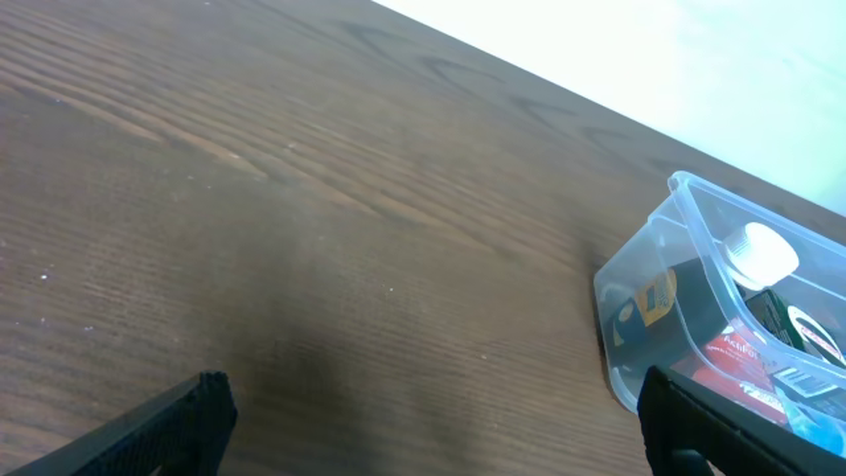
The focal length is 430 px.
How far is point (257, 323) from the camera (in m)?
0.21
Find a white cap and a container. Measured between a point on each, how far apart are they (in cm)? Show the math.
White cap: at (762, 257), depth ~ 21.0 cm
Container: at (674, 263), depth ~ 24.2 cm
Difference across the image ~ 2.6 cm
Depth difference = 24.2 - 21.0 = 3.2 cm
Total distance = sqrt(difference across the image**2 + depth difference**2) = sqrt(2.6**2 + 3.2**2) = 4.1 cm
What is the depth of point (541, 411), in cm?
23.6
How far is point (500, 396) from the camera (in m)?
0.23
